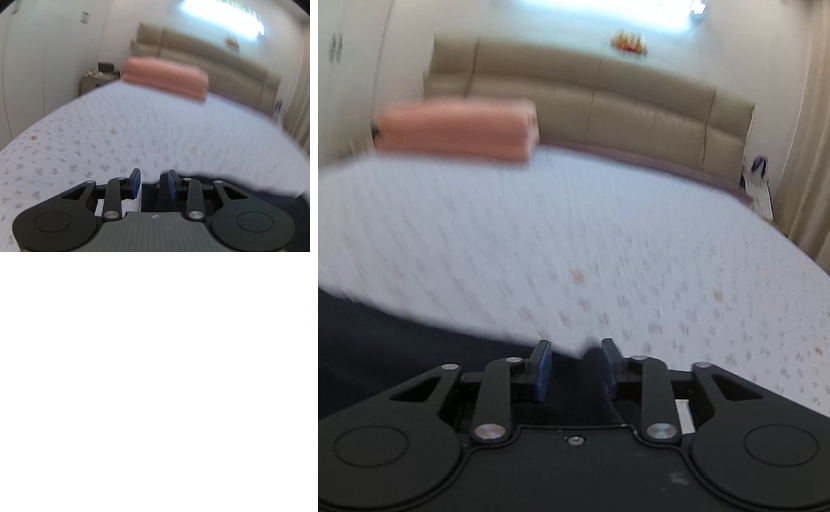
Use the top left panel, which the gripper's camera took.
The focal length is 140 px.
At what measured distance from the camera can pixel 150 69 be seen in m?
0.900

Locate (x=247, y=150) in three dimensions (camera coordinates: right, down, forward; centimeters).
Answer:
(37.3, 5.1, 51.6)

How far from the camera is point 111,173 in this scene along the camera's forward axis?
25.8cm

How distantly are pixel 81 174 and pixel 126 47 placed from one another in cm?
170.5

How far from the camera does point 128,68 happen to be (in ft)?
2.885

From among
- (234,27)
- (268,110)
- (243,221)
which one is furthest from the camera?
(268,110)

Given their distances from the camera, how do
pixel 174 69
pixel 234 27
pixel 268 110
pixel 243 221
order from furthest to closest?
pixel 268 110, pixel 234 27, pixel 174 69, pixel 243 221

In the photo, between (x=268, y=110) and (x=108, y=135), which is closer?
(x=108, y=135)

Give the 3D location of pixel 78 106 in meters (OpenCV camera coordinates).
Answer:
(-0.282, -0.114, 0.458)

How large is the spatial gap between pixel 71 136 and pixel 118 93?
17.32 inches

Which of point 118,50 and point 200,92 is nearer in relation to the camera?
point 200,92

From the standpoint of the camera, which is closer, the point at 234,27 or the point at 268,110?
the point at 234,27

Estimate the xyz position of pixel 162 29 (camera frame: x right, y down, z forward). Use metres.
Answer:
(0.062, -1.145, 1.216)

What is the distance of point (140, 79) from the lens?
36.10 inches

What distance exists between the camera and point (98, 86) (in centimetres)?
135.3

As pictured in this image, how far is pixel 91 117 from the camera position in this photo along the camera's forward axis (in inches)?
16.34

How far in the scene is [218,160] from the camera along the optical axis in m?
0.397

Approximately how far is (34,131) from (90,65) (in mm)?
1494

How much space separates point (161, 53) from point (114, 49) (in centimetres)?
62.3

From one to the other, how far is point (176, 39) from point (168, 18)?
1.289 ft

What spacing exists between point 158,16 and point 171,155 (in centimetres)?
174.5

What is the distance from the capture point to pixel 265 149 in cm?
58.5

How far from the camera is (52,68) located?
83.8 centimetres
